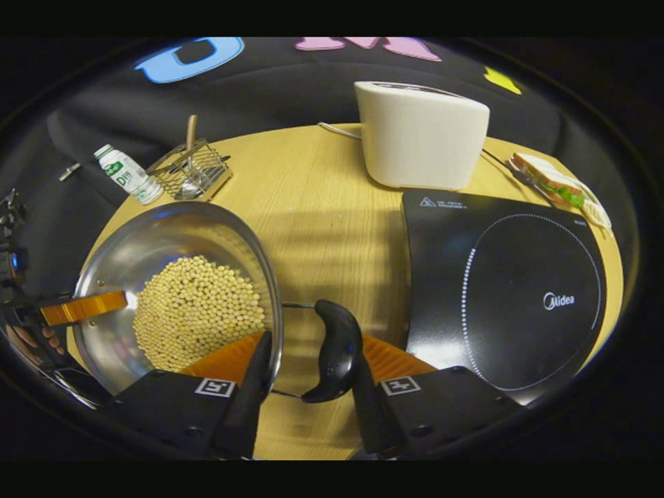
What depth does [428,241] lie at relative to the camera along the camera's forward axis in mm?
143

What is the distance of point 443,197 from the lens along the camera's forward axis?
16.5 cm

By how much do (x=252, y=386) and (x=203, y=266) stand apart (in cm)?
16.2

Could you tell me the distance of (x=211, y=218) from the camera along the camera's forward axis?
15.5 centimetres

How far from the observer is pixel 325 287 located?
0.180 metres

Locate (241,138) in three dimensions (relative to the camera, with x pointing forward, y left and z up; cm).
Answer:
(39.8, 20.3, 31.1)

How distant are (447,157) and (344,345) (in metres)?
0.210

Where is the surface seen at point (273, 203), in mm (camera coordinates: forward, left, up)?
(243, 69, 63)

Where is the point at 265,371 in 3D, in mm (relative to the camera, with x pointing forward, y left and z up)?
(87, 33, -72)

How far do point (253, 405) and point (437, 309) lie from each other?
0.118m

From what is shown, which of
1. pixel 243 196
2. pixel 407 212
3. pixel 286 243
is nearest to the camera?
pixel 407 212

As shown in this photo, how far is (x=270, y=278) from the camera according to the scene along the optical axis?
118mm

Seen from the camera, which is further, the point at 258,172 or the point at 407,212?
the point at 258,172

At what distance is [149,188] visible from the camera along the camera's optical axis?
270 mm

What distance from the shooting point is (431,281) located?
12.6cm

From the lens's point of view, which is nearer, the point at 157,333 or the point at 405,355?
the point at 405,355

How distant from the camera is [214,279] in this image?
0.584 feet

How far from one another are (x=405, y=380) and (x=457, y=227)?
134 mm

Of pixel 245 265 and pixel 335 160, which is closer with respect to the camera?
pixel 245 265

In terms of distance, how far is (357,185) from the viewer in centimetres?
24.5

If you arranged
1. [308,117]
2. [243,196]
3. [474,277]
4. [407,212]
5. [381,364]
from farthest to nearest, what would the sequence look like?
1. [308,117]
2. [243,196]
3. [407,212]
4. [474,277]
5. [381,364]

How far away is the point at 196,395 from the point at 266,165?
1.094 ft

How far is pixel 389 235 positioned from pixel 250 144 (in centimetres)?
36.0
